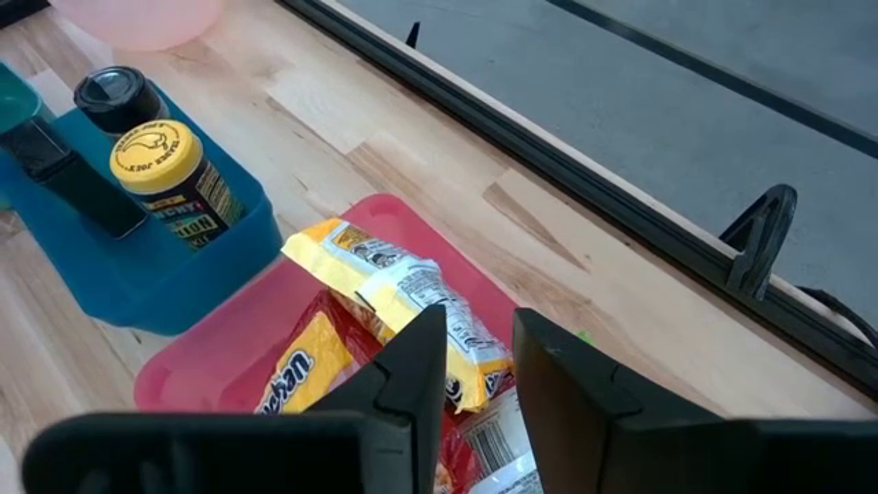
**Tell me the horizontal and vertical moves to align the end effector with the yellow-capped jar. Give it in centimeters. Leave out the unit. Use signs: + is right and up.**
[-16.9, 1.0]

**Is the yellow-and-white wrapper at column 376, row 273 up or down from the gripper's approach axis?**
down

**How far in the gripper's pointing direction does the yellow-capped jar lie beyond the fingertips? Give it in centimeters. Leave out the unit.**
15.6

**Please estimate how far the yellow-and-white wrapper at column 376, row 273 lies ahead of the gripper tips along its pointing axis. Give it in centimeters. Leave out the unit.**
9.1

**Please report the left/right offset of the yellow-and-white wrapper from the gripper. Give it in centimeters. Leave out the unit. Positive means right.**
-4.0

